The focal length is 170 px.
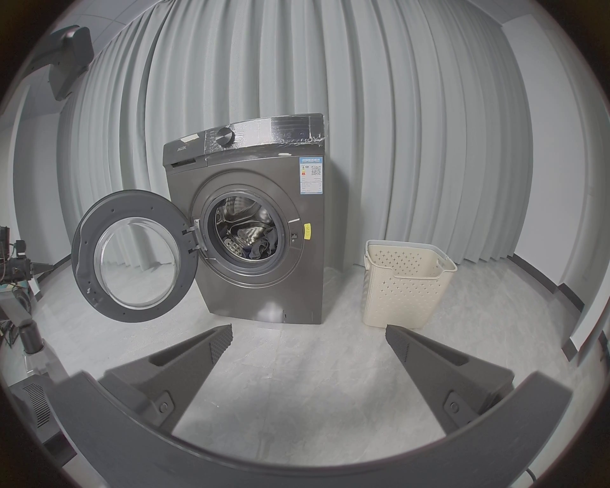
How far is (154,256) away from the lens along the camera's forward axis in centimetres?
116.0

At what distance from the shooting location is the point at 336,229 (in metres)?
1.048

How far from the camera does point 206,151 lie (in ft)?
1.445

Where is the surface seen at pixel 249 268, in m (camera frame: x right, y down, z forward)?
(-0.224, 0.100, 0.633)

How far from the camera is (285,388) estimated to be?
475 mm

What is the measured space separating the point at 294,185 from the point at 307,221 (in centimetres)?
12.0

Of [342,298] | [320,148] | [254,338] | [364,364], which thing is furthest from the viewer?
[342,298]

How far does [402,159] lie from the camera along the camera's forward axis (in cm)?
86.0

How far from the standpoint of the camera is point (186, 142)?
0.436m

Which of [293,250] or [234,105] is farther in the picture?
[234,105]

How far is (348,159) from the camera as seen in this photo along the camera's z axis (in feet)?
2.847

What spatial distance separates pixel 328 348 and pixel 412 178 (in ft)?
3.492

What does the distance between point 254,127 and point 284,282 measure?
54.7cm

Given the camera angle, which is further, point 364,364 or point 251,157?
point 364,364

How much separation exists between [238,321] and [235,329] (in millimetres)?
54

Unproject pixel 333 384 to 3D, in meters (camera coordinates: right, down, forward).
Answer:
(0.101, 0.513, 0.484)

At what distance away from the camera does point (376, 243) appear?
0.790 m

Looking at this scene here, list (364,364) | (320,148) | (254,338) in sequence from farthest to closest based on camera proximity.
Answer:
(254,338), (364,364), (320,148)

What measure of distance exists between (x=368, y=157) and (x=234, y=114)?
863 mm

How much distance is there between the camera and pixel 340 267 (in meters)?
1.144

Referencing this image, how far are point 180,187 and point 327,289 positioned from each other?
0.912 m

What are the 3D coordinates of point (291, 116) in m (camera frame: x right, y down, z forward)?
(-0.040, -0.367, 0.401)

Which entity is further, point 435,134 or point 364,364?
point 435,134
